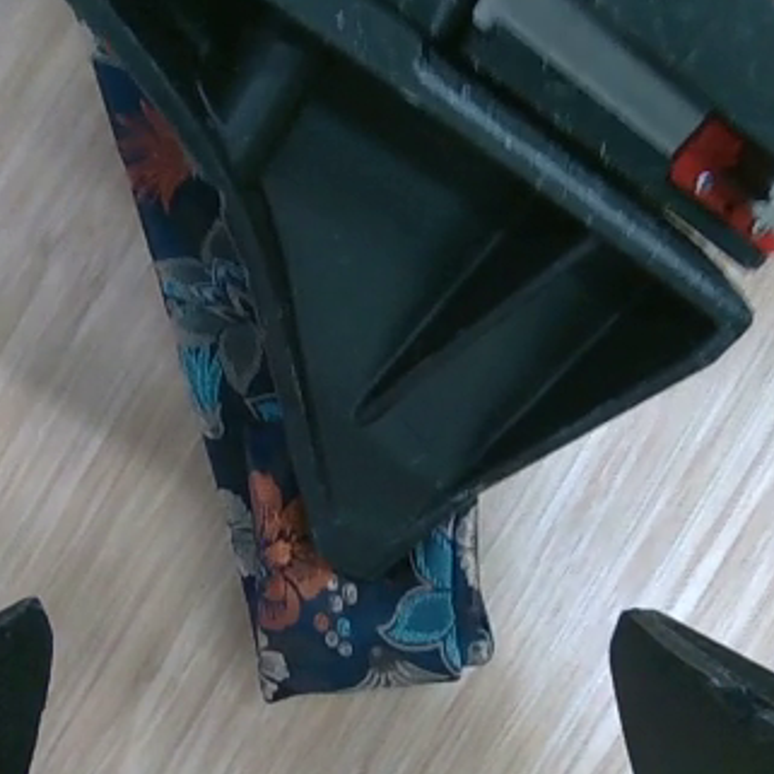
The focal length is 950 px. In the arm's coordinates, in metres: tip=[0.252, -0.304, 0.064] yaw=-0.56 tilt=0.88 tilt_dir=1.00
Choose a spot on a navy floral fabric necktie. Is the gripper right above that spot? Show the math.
Navy floral fabric necktie: pixel (333, 632)
Going straight down, the gripper lands at: (337, 606)
Error right in the picture ~ 0.000 m
Error up in the picture ~ -0.005 m
Picture right, in the arm's axes = (cos(yaw), sin(yaw)) = (cos(-0.56), sin(-0.56)) = (0.847, -0.531)
Picture up, in the arm's axes = (-sin(yaw), cos(yaw)) = (0.531, 0.847)
Move = error right * picture right + error up * picture up = 0.000 * (0.847, -0.531) + (-0.005) * (0.531, 0.847) = (-0.003, -0.004) m
Target = tip + move = (0.252, -0.304) + (-0.003, -0.004) = (0.249, -0.308) m
Distance to move = sqrt((-0.003)**2 + (-0.004)**2) = 0.005 m
Lined up (within 0.02 m)? 0.005 < 0.02, so yes
